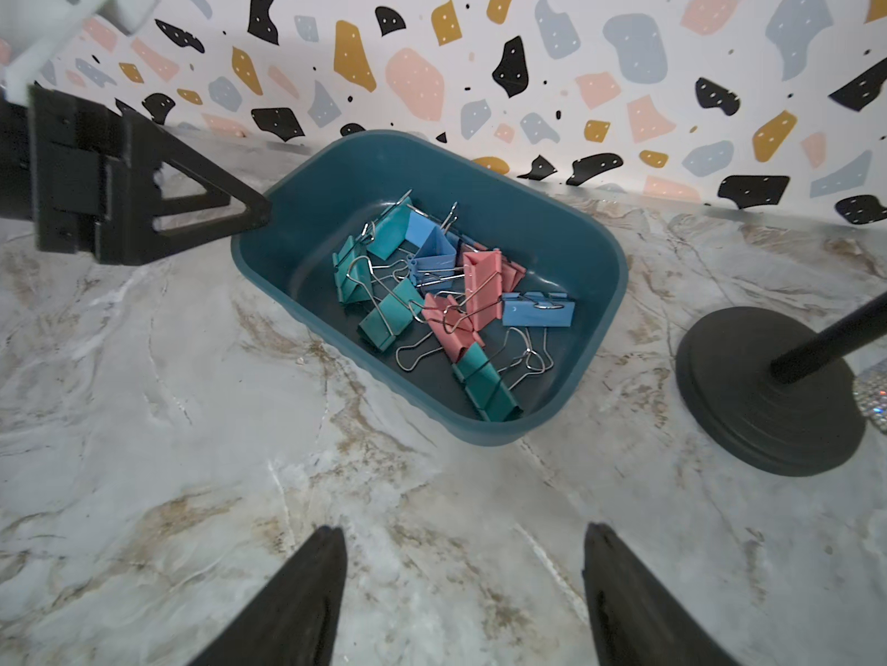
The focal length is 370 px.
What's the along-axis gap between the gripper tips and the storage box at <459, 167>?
Around 24.3 cm
